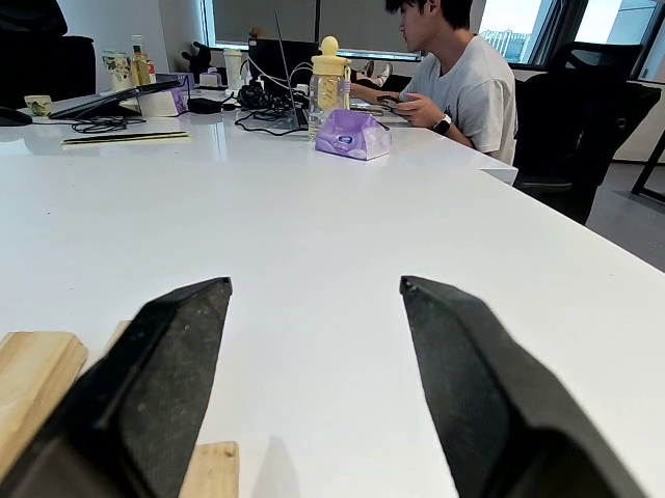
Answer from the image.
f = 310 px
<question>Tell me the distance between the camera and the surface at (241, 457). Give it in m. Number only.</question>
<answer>0.133</answer>
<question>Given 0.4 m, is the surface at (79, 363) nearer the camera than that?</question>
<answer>Yep</answer>
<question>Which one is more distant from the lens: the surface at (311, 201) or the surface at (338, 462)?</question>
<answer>surface at (311, 201)</answer>
